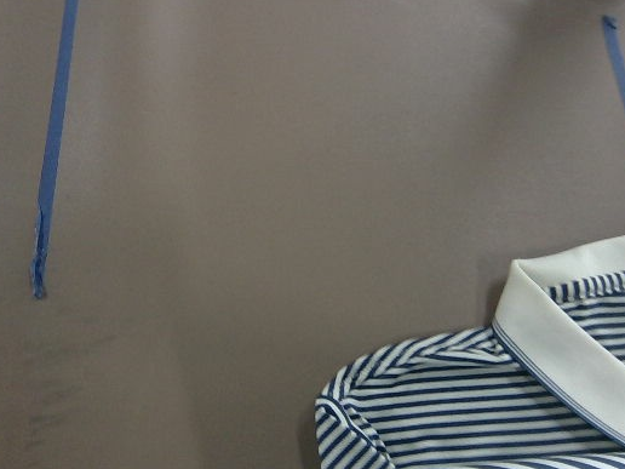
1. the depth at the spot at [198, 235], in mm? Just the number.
349
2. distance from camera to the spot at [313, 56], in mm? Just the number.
401
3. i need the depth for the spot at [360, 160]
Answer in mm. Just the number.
372
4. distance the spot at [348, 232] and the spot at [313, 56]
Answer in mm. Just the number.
136
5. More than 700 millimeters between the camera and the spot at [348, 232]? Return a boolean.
false
